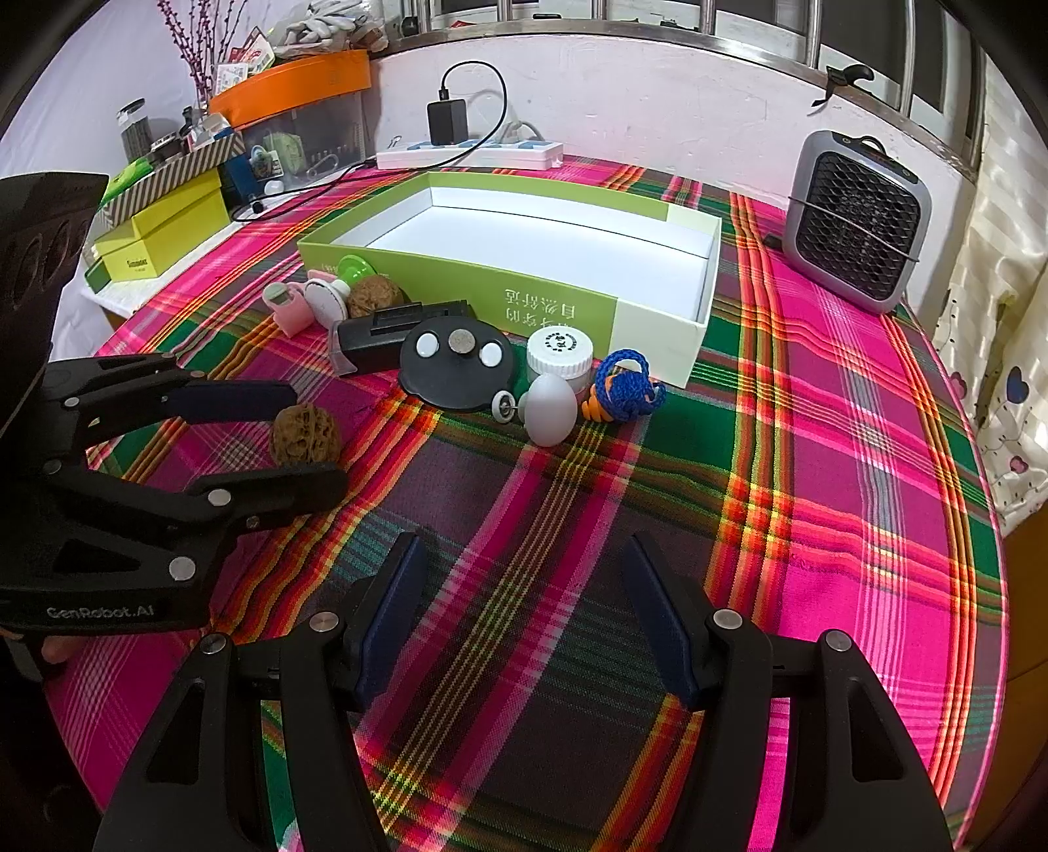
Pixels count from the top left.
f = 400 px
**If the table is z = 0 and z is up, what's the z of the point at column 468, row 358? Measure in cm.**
1.6cm.

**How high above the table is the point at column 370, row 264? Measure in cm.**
2.7cm.

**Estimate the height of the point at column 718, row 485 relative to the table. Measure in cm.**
0.0cm.

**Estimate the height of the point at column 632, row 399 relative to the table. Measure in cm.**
1.5cm.

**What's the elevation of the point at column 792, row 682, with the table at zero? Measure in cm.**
4.3cm.

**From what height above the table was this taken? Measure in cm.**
12.0cm.

